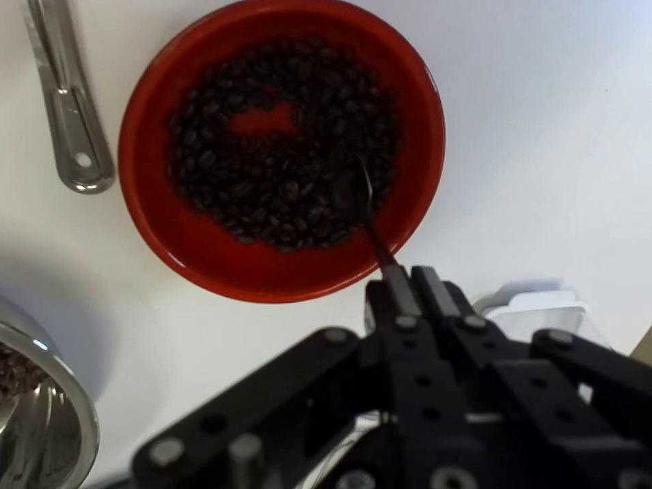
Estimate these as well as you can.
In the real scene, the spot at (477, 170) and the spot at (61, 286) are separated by 27.7 cm, point to point.
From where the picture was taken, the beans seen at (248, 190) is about 28.7 cm away.
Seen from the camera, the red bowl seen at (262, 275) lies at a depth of 29.7 cm.
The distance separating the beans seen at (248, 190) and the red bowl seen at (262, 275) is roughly 5.1 cm.
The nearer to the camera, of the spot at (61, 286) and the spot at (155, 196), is the spot at (155, 196).
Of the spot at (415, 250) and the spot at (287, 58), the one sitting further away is the spot at (415, 250).
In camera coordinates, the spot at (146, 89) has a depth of 23.5 cm.
